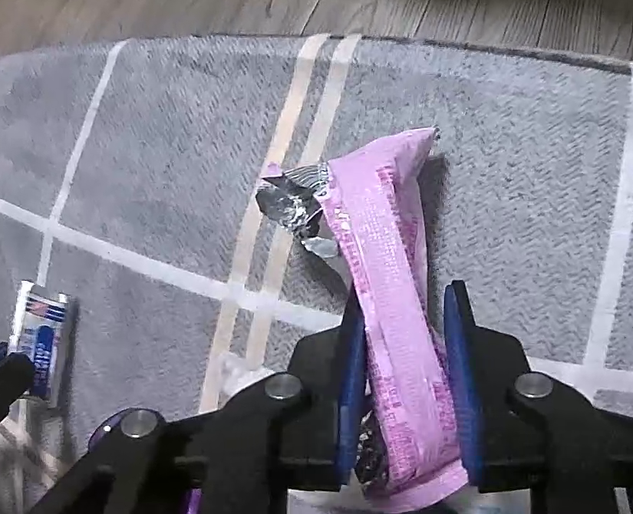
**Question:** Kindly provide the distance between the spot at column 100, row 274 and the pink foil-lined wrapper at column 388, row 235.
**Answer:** 15.1 centimetres

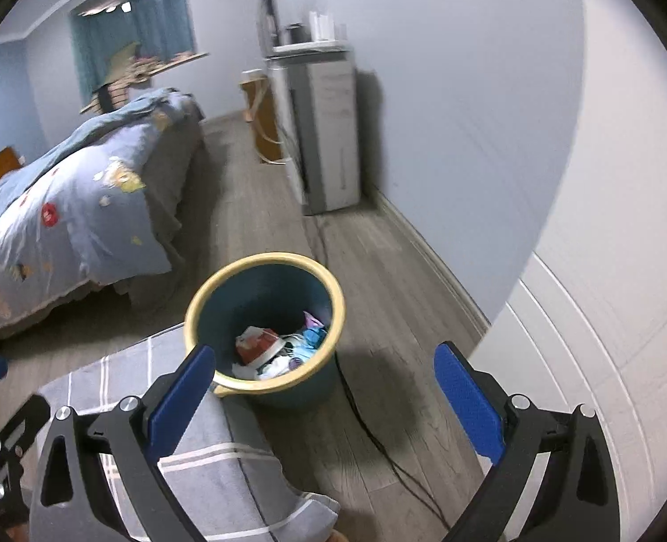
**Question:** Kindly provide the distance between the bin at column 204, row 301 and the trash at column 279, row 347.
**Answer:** 18.2 centimetres

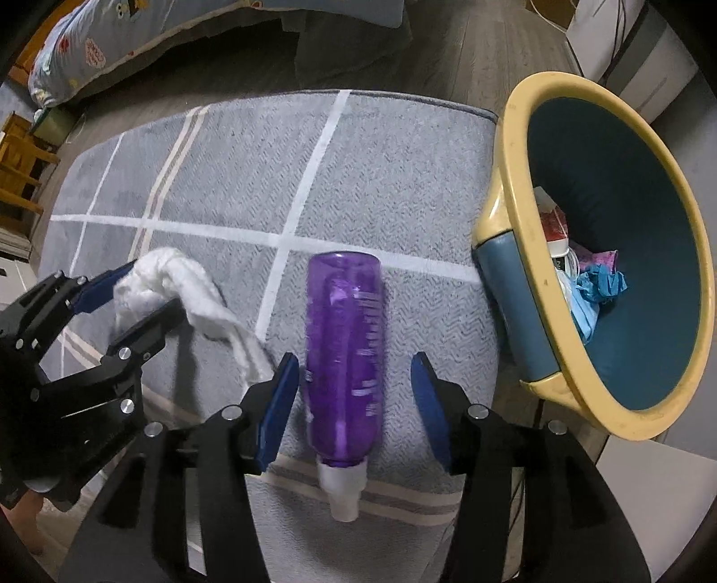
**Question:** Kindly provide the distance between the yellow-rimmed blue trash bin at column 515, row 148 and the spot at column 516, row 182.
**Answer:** 2.0 centimetres

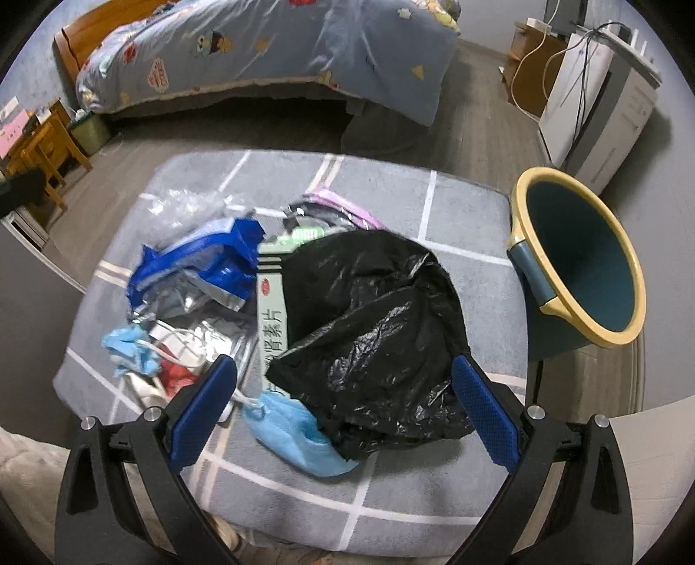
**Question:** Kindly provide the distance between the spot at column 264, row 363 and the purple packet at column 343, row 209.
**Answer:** 14.5 centimetres

